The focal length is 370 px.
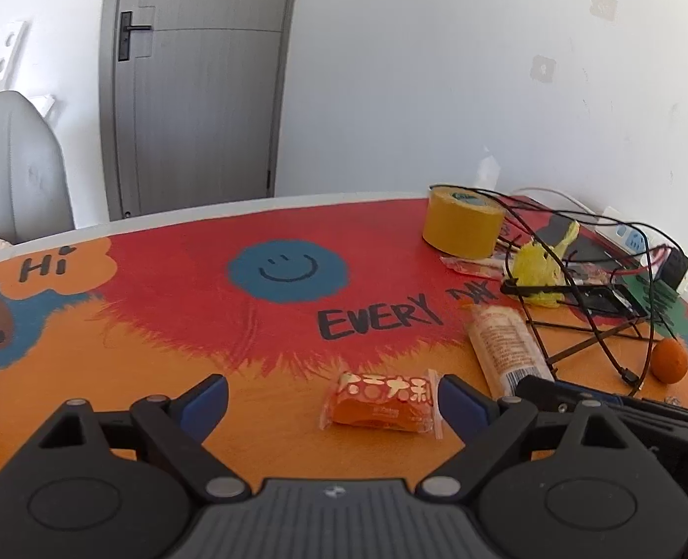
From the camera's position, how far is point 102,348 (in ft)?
0.623

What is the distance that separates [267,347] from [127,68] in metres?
1.639

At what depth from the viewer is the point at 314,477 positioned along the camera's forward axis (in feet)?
0.500

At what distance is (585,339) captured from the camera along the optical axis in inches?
10.60

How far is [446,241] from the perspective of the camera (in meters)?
0.349

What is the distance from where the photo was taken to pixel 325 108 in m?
1.323

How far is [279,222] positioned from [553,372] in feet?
0.919

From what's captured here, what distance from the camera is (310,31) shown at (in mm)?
1310

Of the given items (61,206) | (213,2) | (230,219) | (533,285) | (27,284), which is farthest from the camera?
(213,2)

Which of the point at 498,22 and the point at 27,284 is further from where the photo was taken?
the point at 498,22

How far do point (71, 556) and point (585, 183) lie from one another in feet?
2.470

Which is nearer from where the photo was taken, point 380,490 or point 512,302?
point 380,490

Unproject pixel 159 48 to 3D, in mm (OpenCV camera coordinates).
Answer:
(-794, -1017, 1229)

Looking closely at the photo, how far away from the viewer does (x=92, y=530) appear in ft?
0.126

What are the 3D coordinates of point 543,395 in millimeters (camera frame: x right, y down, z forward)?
(100, 57, 159)

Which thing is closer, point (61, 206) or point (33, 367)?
point (33, 367)

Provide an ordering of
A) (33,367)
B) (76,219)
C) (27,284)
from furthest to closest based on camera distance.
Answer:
(76,219) > (27,284) > (33,367)

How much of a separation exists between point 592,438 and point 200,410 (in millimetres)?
122

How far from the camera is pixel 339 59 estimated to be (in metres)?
1.182

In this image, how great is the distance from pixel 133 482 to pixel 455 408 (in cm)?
10.6

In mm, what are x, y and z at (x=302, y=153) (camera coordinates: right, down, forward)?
(-178, -556, 1552)

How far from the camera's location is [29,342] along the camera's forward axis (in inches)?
6.99

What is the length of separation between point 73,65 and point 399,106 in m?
1.370
